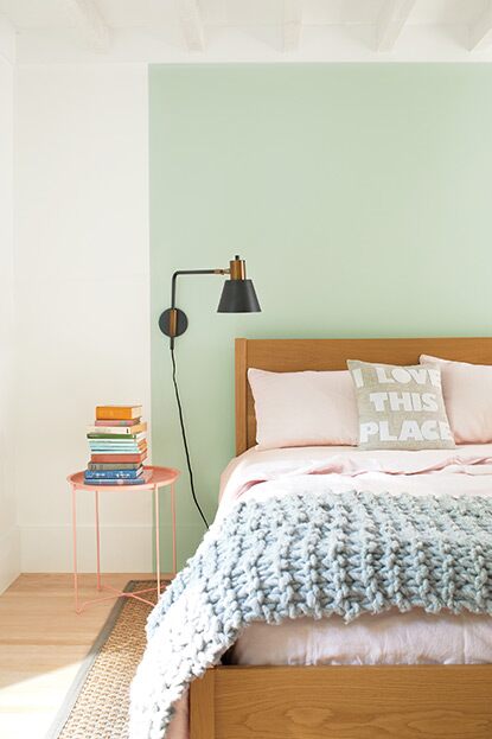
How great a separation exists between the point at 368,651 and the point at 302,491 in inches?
27.0

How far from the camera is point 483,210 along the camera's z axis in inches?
141

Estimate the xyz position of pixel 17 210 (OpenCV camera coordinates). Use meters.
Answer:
(-1.02, -0.71, 3.59)

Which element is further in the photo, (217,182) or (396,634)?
(217,182)

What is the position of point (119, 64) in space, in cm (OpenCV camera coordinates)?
(-56, -136, 357)

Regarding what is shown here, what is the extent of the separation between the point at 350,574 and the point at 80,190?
2.48 metres

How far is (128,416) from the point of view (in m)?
3.24

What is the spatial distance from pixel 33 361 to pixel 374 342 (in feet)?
4.98

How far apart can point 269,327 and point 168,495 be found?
2.90 feet

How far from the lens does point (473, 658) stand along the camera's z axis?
1.60m

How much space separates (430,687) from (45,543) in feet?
7.93

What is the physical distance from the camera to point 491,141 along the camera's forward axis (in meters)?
3.57

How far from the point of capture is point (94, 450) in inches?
126

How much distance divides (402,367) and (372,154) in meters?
0.98

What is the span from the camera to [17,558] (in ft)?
11.8

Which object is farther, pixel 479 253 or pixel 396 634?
pixel 479 253

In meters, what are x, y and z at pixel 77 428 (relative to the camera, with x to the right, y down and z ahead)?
(-0.76, 0.27, 3.62)

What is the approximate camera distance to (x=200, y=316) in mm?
3604

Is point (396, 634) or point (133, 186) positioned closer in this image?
point (396, 634)

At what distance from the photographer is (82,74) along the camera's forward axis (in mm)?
3578

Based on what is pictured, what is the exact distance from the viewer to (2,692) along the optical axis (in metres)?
2.41
